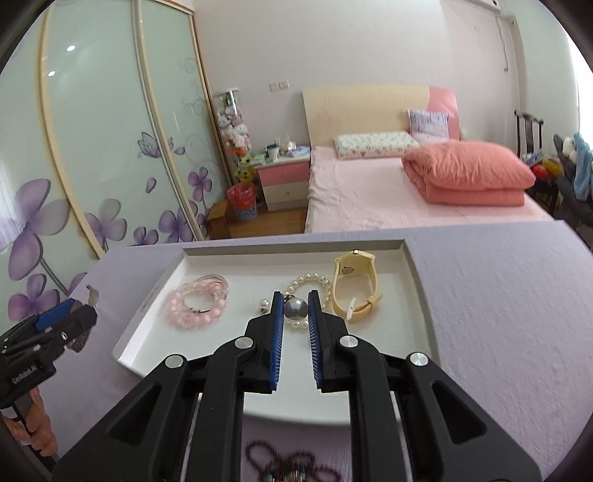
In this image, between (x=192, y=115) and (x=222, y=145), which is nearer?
(x=192, y=115)

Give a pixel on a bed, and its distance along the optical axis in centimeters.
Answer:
[408,185], 112.3 centimeters

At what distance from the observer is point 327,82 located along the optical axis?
165.7cm

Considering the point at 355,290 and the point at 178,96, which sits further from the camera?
the point at 178,96

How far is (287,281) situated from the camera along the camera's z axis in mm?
283

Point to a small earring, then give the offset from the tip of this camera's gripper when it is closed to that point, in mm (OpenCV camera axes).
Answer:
(263, 305), offset (-37, 36, 120)

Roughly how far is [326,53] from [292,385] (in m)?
2.223

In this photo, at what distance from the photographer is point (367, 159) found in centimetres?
152.0

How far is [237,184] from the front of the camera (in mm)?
2224

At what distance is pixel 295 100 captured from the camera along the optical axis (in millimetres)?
1789

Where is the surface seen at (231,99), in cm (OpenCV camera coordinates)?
(-55.7, -122.6, 166.1)

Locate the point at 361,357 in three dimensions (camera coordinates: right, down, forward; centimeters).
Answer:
(2.1, 3.8, 6.5)

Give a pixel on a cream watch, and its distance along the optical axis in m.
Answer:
(356, 282), 0.260 m

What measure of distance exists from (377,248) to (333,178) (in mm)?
1150

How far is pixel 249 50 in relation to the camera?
1.520m

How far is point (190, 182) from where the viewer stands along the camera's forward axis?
1588mm

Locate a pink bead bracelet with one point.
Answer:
(196, 304)

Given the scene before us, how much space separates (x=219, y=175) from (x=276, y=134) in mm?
663

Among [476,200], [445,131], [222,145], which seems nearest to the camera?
[476,200]

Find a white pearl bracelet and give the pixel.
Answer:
(311, 280)

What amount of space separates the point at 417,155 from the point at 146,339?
130.4 centimetres

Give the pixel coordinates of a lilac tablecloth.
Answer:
(500, 297)

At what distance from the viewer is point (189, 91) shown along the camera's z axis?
4.886ft
